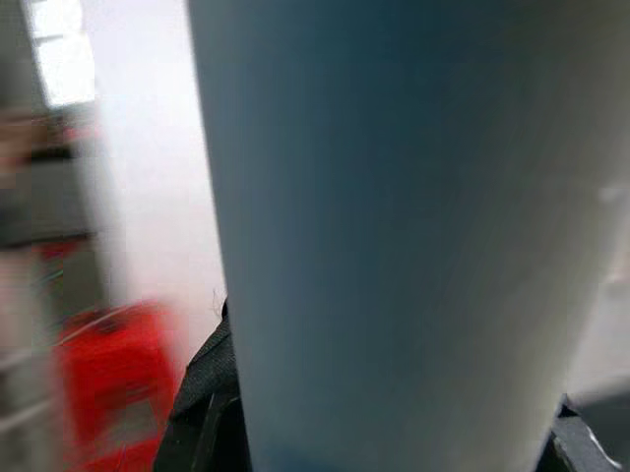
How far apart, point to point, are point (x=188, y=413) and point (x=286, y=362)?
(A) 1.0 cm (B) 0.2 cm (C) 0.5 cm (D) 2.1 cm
(D) 2.1 cm
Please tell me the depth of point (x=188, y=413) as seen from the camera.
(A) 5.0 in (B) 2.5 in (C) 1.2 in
(B) 2.5 in
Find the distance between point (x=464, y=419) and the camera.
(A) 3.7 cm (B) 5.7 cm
(B) 5.7 cm
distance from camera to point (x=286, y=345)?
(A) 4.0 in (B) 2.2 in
(B) 2.2 in
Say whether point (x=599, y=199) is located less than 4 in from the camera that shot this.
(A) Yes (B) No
(A) Yes
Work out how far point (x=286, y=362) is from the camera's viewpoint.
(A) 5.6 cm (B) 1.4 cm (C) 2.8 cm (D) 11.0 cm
(A) 5.6 cm
